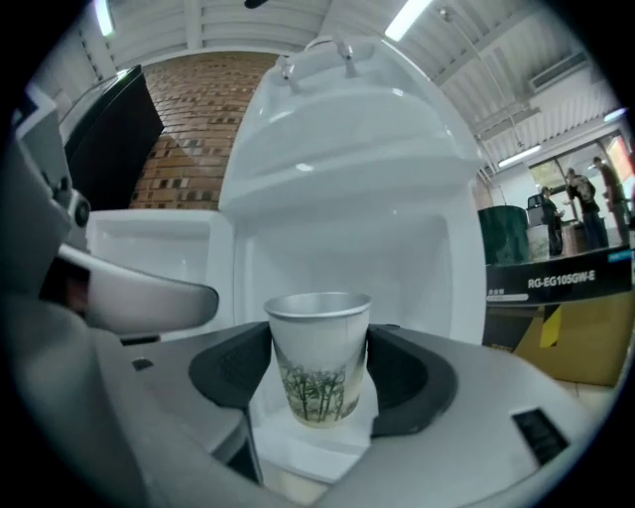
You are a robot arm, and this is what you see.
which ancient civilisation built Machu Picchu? The Inca
Point x=228, y=335 and point x=238, y=201: which of them is farther from the lens? point x=238, y=201
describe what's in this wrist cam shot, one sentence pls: A gripper with dark pads is around a paper cup with a tree print, in front of a glossy white fixture, with a brick wall on the left and people and boxes in the background on the right.
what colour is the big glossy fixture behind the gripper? White
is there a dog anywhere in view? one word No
Could you estimate how far the paper cup seen at x=318, y=357 is from the camera? A rough figure will do. 3 inches
